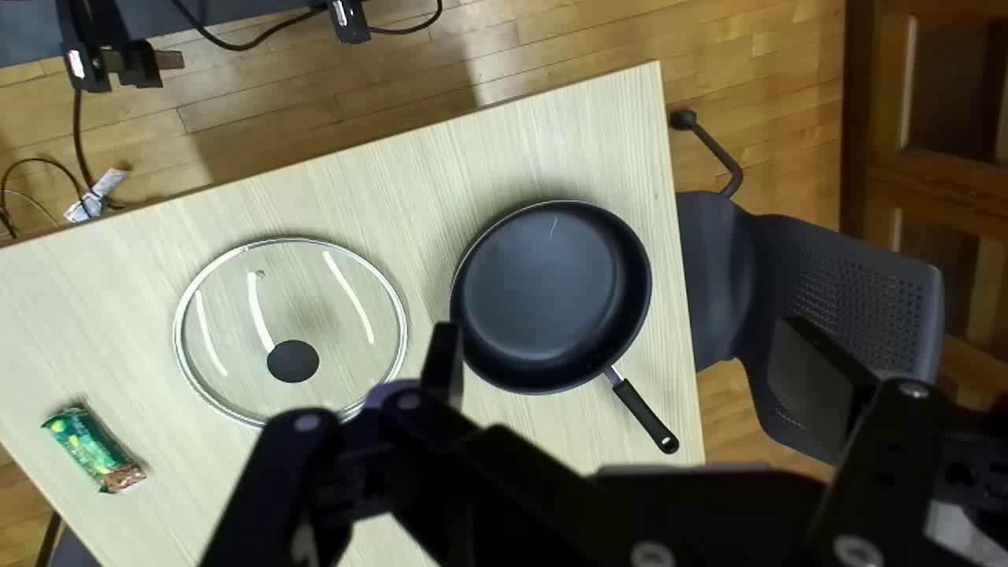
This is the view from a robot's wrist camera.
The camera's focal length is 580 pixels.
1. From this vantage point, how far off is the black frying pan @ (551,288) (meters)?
Roughly 0.811 meters.
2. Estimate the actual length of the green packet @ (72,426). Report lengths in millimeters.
Maybe 129 millimeters.
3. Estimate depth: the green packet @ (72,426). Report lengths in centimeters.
About 69.2 centimeters.
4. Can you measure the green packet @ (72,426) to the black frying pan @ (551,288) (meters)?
Around 0.617 meters.
